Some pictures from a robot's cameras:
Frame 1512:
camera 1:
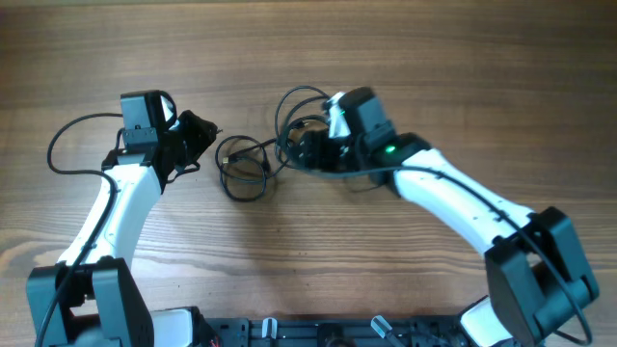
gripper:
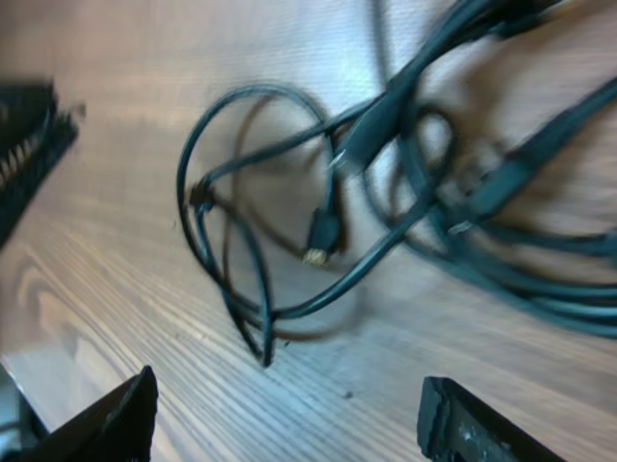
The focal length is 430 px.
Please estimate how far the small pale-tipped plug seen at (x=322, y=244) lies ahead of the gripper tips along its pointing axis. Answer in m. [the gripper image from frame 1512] 0.128 m.
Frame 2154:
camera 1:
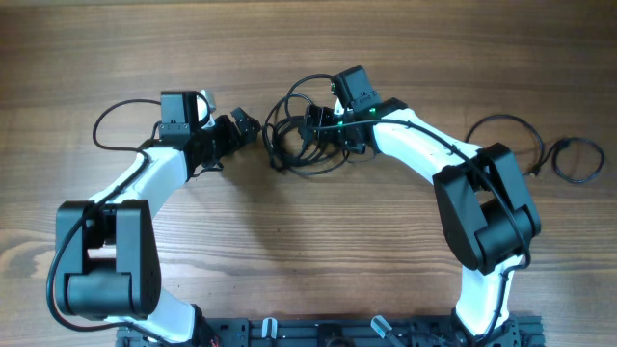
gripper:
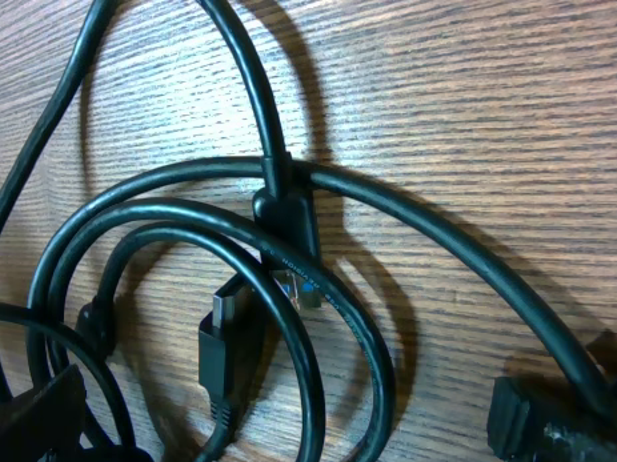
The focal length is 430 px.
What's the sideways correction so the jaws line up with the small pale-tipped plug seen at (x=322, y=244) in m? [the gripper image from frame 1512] Right 0.013 m.
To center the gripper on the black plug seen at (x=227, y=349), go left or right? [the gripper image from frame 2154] Left.
